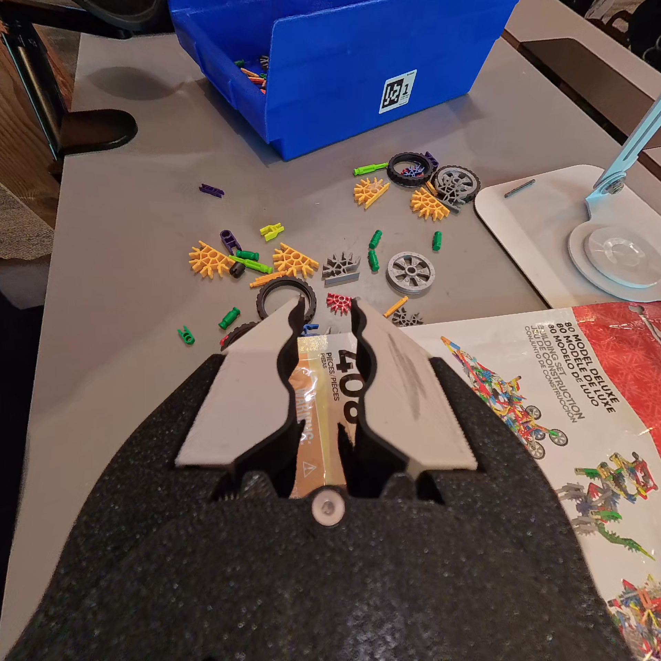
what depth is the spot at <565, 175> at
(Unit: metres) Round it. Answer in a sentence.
By my estimate, the spot at <565, 175> is 0.29 metres from the camera.
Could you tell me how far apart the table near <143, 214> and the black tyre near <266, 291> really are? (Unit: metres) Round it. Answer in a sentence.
Measured in 3D, the distance from the table near <143, 214> to the black tyre near <266, 291> is 0.14 metres.
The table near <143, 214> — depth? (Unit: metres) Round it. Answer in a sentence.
The table near <143, 214> has a depth from the camera of 0.24 metres.
